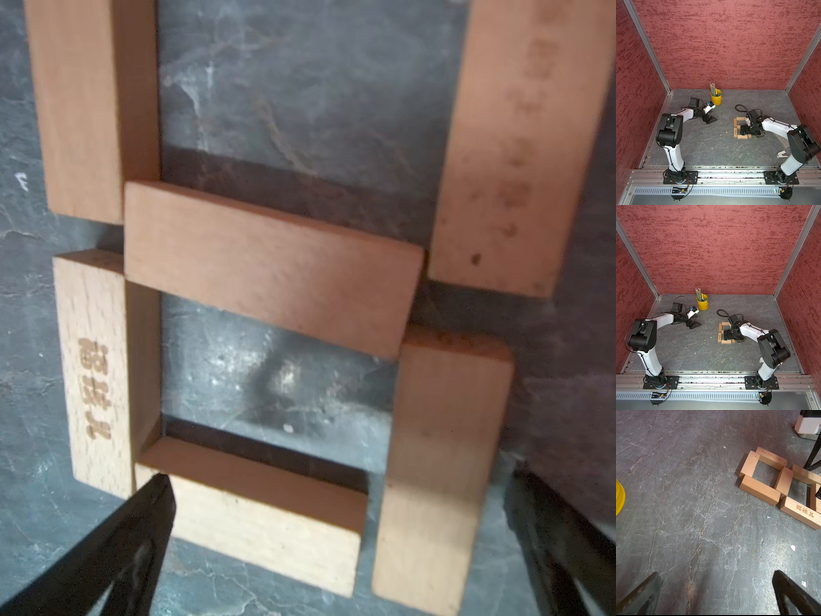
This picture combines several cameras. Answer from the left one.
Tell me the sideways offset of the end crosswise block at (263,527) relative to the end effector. Probably 1.0 inches left.
